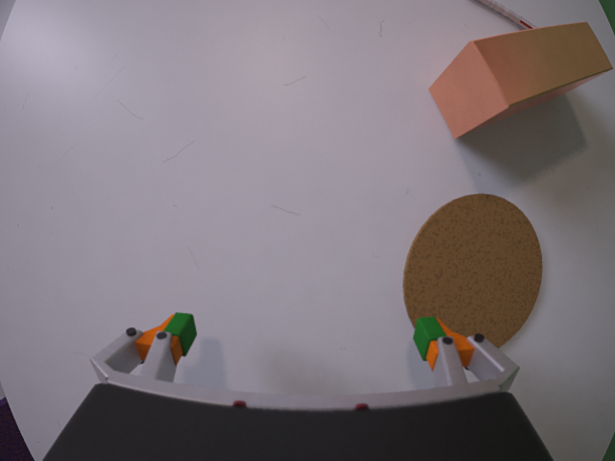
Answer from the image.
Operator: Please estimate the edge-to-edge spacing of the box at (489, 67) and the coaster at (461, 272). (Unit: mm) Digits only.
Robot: 32
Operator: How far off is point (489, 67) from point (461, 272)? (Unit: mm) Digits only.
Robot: 103
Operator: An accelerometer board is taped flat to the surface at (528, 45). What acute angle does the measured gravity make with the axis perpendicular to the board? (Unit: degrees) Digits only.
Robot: 0
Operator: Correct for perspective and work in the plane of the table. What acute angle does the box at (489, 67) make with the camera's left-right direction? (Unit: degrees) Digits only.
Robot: 25
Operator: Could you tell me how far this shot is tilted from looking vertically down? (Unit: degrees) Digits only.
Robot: 1
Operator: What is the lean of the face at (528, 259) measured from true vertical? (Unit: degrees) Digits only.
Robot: 90
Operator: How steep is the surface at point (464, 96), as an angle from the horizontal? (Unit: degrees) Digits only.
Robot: 90
